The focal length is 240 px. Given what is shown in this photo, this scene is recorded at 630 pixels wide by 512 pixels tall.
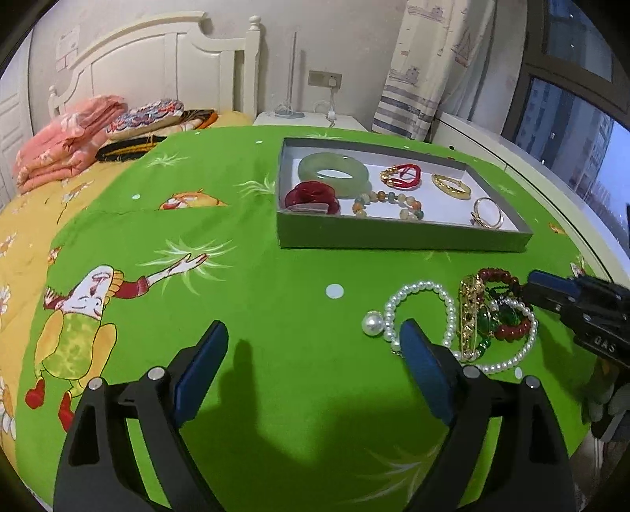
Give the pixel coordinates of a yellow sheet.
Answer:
[23,220]

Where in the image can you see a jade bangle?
[332,171]

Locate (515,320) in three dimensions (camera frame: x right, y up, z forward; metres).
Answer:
(0.166, -0.051, 0.145)

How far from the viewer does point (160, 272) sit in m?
0.156

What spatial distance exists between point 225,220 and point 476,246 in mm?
240

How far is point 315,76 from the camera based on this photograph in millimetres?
1007

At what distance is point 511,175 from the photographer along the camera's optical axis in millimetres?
454

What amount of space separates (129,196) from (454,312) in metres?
0.344

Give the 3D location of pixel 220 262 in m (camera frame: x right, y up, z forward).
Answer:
(-0.068, -0.002, 0.169)

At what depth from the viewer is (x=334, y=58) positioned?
93.7cm

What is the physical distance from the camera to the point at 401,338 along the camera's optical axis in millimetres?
112

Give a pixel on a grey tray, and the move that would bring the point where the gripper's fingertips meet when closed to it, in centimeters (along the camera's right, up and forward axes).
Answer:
(401,236), offset (7.0, 5.3, 5.5)

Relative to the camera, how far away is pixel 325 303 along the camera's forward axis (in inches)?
6.09

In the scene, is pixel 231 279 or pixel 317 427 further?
pixel 231 279

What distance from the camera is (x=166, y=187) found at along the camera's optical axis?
0.773 ft

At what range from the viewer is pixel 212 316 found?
0.456 feet

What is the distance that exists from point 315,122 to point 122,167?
2.771 feet

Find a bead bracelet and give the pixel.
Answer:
[390, 204]

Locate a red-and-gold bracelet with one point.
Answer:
(401, 175)

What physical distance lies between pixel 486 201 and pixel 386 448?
0.335m

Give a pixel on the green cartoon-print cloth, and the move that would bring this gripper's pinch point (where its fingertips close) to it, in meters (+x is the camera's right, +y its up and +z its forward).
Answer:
[236, 256], offset (-0.058, 0.037, 0.044)

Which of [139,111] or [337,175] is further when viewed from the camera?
[139,111]

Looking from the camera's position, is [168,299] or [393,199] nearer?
[168,299]
